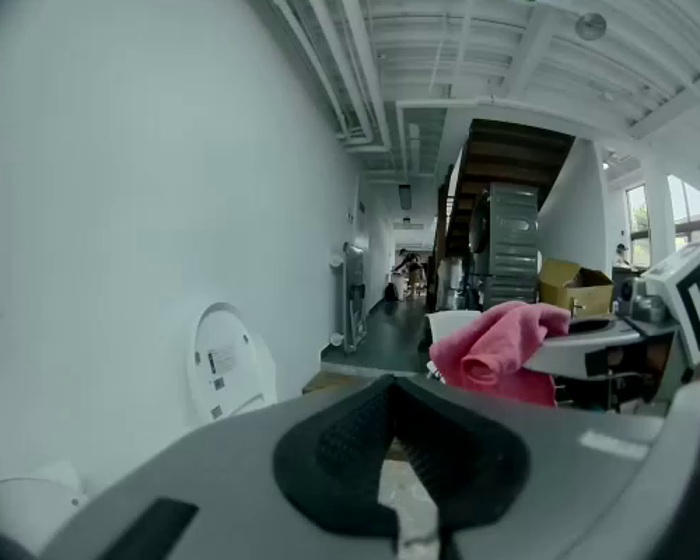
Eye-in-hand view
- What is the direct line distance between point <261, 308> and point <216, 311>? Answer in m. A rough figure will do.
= 0.3
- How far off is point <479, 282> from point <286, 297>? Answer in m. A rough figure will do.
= 1.6
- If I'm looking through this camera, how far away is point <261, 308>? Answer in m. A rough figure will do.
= 1.2
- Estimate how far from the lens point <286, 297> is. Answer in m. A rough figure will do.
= 1.4
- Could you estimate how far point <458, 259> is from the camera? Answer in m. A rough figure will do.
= 2.5
